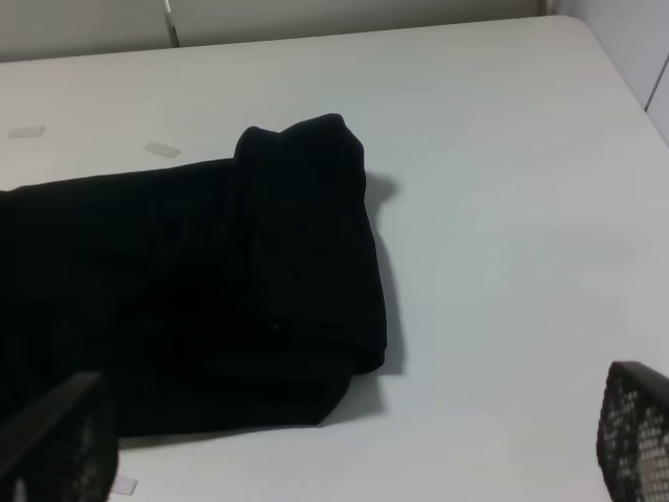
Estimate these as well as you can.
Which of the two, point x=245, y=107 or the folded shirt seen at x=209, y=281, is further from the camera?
Point x=245, y=107, it's more distant.
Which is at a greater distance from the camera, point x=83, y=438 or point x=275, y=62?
That would be point x=275, y=62.
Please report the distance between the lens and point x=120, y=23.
About 67.5 centimetres from the camera.
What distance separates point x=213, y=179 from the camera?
Around 50.3 centimetres.
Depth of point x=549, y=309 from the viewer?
The camera is 44.5 centimetres from point x=549, y=309.
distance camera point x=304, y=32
Point x=304, y=32 sits about 70.7 centimetres away.
